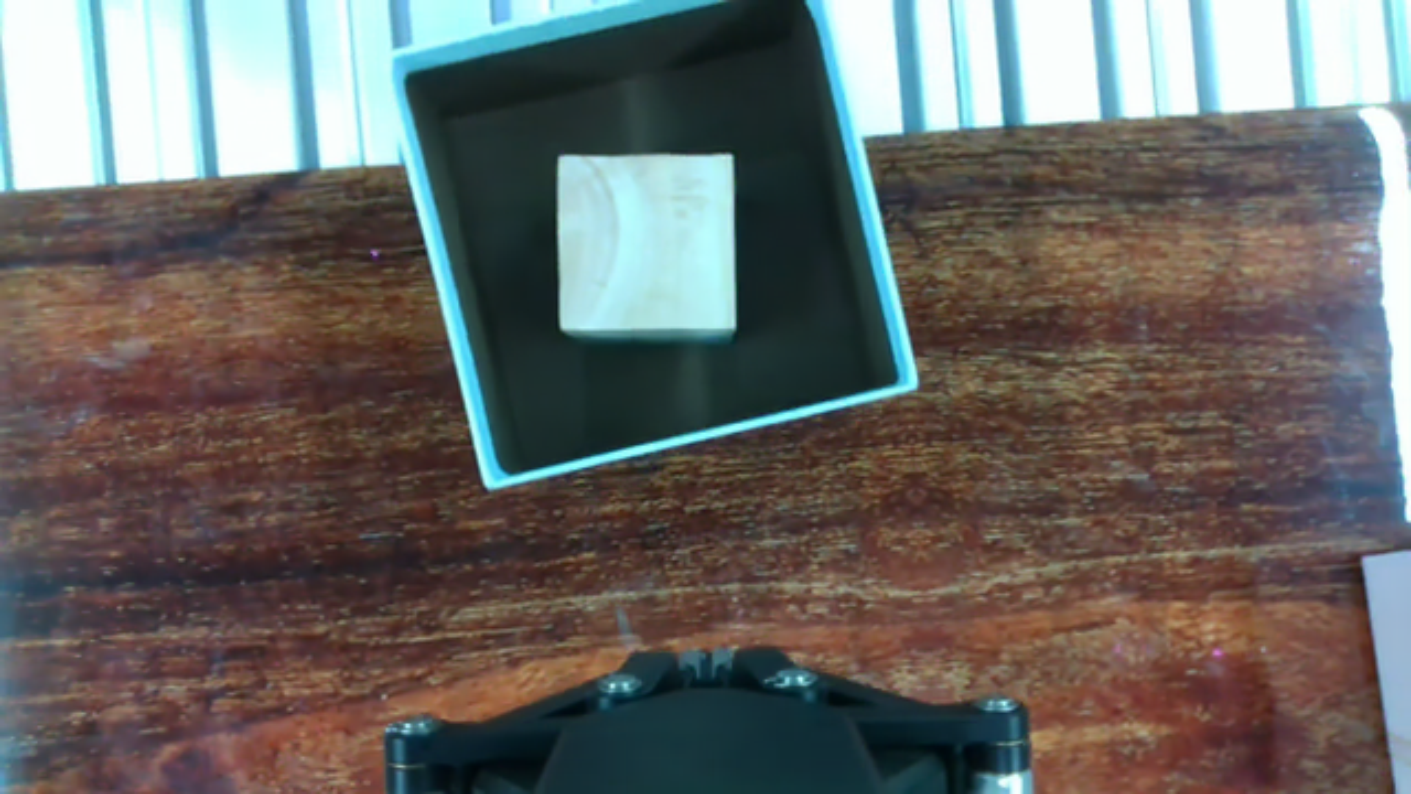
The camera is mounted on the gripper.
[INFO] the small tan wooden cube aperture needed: 6.0 cm.
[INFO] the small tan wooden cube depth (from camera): 33.6 cm.
